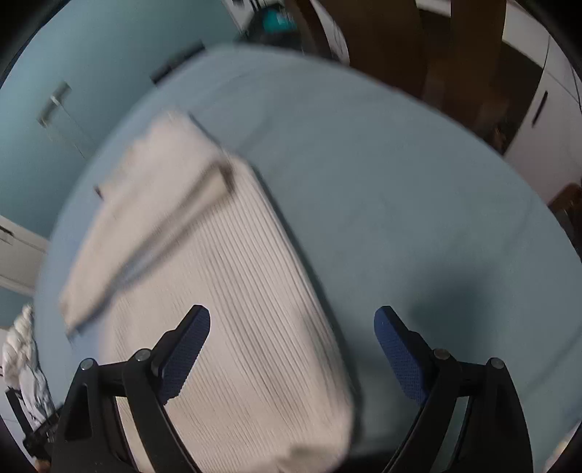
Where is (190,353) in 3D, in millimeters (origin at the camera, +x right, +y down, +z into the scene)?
(-48, 47, 85)

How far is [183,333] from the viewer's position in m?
0.083

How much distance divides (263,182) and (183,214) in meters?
0.085

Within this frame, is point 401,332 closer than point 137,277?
Yes

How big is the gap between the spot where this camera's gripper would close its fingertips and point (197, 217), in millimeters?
135

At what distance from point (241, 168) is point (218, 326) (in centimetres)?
14.5

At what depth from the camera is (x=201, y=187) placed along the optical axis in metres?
0.199

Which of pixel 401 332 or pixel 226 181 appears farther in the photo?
pixel 226 181

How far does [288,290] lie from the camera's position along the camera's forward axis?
162 millimetres

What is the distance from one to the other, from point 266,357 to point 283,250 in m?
0.083

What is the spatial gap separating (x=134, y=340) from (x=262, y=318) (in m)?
0.161

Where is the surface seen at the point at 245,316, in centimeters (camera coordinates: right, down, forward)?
(-3.8, 5.0, 16.2)

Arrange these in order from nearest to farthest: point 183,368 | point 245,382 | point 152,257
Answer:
point 183,368, point 245,382, point 152,257

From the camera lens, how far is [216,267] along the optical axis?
17.9cm

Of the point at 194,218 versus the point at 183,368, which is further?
the point at 194,218

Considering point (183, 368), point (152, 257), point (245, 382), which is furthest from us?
point (152, 257)

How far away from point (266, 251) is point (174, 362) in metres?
0.116

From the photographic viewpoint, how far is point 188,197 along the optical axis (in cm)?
19.9

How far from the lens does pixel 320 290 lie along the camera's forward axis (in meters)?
0.165

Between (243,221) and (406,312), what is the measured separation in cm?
15.0

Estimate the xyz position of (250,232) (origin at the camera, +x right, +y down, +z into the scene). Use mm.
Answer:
(-37, -14, 182)

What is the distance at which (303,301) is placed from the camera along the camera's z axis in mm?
157

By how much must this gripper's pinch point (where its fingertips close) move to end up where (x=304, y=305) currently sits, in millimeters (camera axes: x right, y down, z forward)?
(6, 3, 26)

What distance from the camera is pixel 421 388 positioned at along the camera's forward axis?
0.187 ft

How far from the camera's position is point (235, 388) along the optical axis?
148 millimetres

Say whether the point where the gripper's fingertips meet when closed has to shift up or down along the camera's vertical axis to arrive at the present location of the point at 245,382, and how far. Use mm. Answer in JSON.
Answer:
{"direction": "down", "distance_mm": 65}

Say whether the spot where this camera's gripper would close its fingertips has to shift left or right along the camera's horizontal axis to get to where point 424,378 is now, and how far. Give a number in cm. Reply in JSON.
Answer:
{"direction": "right", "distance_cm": 4.4}
